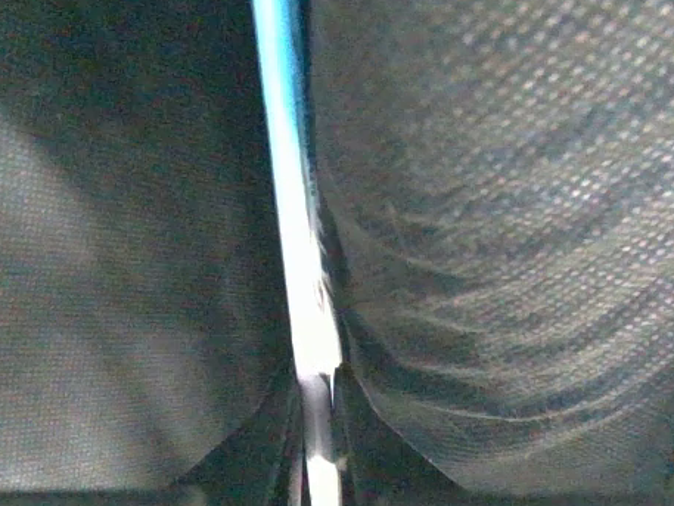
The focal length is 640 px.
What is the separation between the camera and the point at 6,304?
0.14 m

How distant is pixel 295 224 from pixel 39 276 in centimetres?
6.2

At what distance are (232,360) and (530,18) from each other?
0.12 m

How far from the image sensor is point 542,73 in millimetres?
77

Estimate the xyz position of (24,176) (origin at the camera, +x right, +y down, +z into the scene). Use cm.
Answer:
(-6.4, -1.6, 12.9)

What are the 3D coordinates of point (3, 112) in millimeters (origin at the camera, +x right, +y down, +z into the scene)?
(-65, -27, 124)

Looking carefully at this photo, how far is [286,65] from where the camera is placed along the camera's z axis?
0.342 feet

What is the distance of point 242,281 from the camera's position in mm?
161

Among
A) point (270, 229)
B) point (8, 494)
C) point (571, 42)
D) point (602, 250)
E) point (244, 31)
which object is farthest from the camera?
point (270, 229)

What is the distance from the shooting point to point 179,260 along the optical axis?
0.504 ft

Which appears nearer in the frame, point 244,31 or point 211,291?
point 244,31

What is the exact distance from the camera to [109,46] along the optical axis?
0.13 m

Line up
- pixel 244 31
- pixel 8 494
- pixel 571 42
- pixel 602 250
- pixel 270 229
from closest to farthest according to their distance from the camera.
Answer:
1. pixel 8 494
2. pixel 571 42
3. pixel 602 250
4. pixel 244 31
5. pixel 270 229

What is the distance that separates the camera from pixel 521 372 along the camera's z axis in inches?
4.61

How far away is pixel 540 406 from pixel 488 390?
0.43 inches

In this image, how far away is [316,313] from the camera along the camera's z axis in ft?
0.41

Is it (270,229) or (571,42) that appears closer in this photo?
(571,42)

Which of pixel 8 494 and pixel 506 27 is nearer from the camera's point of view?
pixel 8 494

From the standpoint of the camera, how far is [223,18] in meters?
0.14

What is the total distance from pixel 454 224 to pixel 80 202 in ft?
0.28

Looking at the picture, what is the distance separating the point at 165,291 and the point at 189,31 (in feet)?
0.20

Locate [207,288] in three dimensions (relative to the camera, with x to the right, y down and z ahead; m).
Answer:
(-0.033, 0.009, 0.159)
